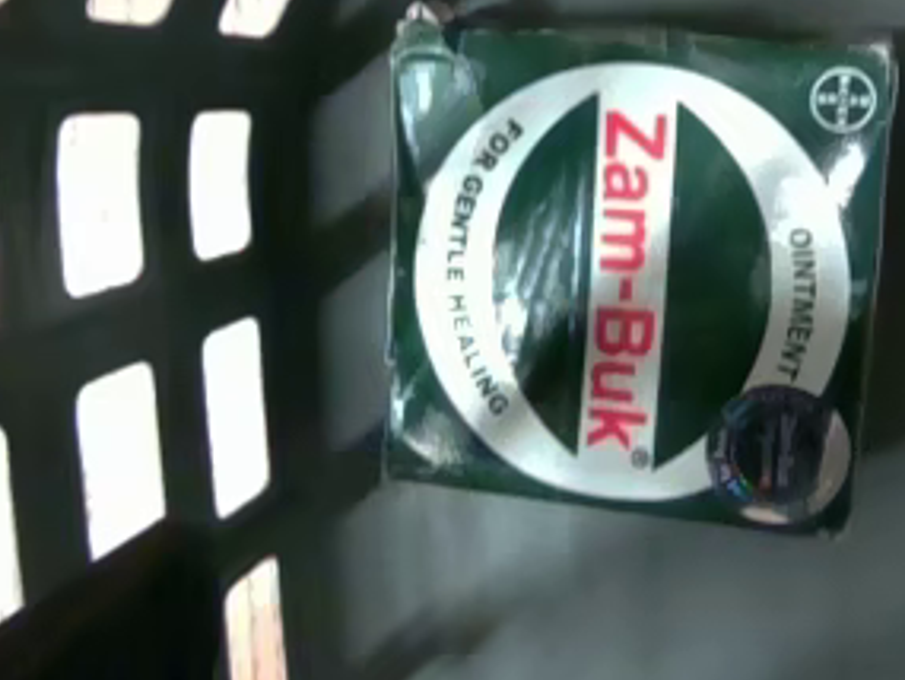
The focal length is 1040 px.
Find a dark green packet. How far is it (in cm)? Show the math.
Location: (643, 198)
Edge pixels: (394, 257), (875, 290)
Span in pixels = √((875 − 394)² + (290 − 257)²) = 482 px
True span ≈ 6.0 cm
Distance = focal length × true span ÷ span in pixels = 1040 × 6.0 ÷ 482 = 12.9 cm
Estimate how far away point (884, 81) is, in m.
0.122
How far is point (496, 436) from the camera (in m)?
0.133
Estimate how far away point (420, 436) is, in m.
0.135
